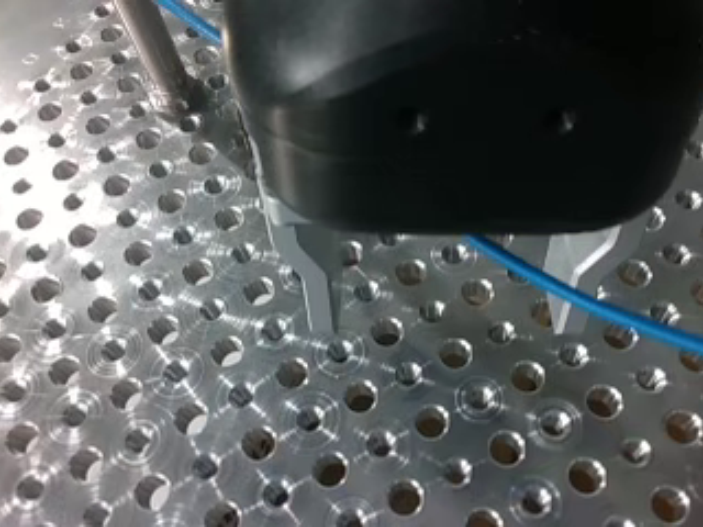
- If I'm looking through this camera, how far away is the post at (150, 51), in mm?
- It's about 215 mm away.
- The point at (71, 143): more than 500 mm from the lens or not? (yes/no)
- No.
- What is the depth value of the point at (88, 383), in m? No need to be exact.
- Approximately 0.19 m.
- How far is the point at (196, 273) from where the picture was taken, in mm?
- Somewhere near 207 mm.
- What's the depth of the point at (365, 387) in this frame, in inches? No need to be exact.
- Somewhere near 7 in.
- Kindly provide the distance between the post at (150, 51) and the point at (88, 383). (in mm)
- My estimate is 103 mm.
